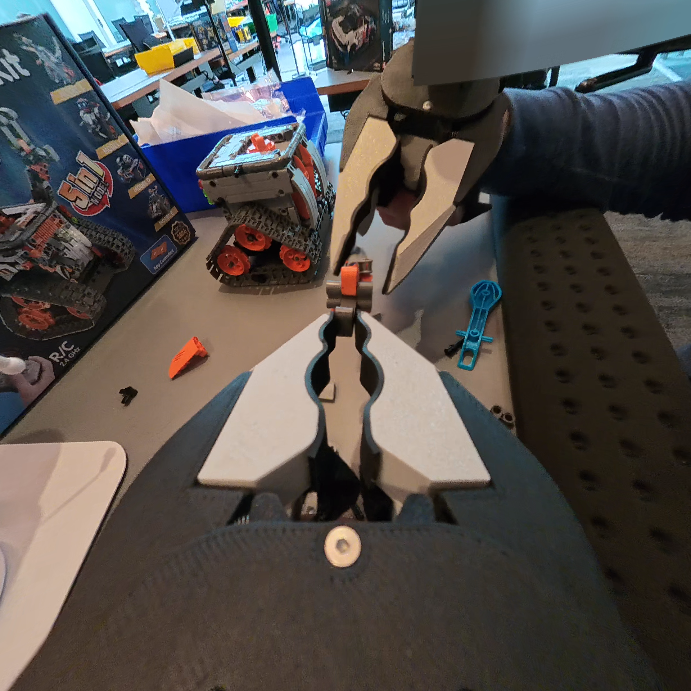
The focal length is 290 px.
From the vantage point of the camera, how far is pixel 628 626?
0.399 feet

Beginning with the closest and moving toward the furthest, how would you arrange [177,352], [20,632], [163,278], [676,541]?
[676,541] → [20,632] → [177,352] → [163,278]

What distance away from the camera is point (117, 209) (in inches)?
12.96

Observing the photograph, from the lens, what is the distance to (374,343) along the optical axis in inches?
4.27

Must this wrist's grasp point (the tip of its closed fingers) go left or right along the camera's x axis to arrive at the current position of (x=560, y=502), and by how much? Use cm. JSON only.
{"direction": "right", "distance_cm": 4.4}

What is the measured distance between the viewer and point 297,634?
0.132 feet

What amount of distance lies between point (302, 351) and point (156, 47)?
9.546 feet

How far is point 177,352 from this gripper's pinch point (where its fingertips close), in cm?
22.6

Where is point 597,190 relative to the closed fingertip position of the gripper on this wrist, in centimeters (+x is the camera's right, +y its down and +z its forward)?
(23.3, -12.8, 11.6)

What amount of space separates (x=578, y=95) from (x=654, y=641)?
355 mm

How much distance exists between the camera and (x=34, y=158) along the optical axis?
10.35 inches

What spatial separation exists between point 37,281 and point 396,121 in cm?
34.7

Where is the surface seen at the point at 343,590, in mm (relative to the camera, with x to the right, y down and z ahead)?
(0, 37, 44)

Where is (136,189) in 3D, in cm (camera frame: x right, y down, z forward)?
(-24.9, -18.5, 34.5)

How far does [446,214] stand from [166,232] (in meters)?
0.373

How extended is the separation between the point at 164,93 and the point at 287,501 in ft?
1.647

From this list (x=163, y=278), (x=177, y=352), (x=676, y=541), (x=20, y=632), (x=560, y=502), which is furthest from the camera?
(x=163, y=278)

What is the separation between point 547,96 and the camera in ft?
0.773

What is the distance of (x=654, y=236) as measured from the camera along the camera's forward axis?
134.9 centimetres

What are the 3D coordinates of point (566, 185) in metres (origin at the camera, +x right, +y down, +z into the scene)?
(0.205, -0.149, 0.269)

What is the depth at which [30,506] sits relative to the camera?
0.717 feet

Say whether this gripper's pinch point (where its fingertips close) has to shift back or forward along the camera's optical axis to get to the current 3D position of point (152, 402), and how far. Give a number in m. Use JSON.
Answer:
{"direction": "forward", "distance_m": 0.111}

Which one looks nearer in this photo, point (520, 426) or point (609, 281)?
point (520, 426)

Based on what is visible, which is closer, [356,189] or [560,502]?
[560,502]

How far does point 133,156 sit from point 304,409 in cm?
42.5

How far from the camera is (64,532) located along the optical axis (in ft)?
0.664

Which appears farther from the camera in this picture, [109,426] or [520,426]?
[109,426]
